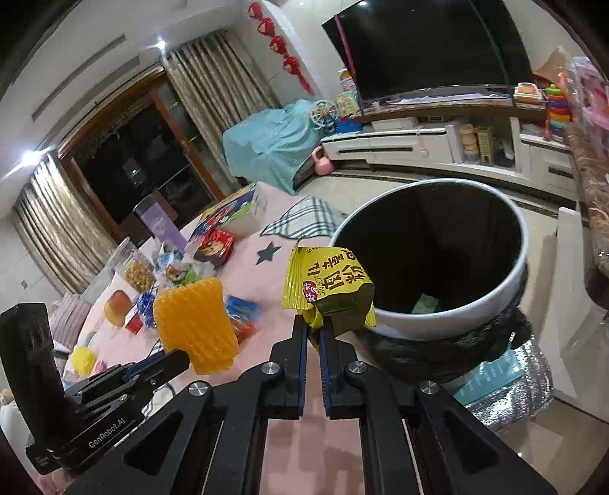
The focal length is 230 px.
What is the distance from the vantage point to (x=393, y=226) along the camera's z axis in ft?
0.951

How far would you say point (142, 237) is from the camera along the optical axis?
3.140m

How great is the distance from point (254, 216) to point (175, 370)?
1.114 feet

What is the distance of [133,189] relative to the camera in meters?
2.697

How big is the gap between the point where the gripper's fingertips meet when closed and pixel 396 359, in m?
0.075

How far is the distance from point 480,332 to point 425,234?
0.194m

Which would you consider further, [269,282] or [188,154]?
[188,154]

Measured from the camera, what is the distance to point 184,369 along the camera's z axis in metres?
0.149

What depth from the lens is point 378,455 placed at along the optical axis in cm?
4.1

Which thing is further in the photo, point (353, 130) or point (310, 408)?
point (353, 130)

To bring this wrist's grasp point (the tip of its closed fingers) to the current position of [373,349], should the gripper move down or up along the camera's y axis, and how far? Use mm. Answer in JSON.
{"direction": "down", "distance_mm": 32}

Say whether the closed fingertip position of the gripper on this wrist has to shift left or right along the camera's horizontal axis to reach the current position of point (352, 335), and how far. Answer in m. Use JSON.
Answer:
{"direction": "right", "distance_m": 0.035}

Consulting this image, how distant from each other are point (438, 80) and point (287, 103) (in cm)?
191.0

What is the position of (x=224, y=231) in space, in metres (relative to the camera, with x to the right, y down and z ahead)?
(-0.168, -0.060, 0.441)

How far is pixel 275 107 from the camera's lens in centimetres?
241.8

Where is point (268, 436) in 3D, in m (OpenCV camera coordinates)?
(-0.032, 0.139, 0.146)

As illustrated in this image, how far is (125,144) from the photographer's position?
2287 mm

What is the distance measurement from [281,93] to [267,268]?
2752 mm

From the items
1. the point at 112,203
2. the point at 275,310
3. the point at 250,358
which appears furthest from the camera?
the point at 112,203

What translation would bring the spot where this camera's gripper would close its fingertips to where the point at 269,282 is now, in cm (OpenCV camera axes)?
(-5.3, -0.9, 17.3)

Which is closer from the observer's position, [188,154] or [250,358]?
[250,358]

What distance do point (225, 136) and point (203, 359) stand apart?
2.609 metres

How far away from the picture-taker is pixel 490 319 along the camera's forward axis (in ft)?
0.408

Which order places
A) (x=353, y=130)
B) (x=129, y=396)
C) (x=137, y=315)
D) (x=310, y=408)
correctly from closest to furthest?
(x=129, y=396), (x=310, y=408), (x=137, y=315), (x=353, y=130)

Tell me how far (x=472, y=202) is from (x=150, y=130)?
3834mm

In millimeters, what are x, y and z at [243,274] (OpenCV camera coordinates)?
(-101, 20, 348)

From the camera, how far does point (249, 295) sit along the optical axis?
0.301 meters
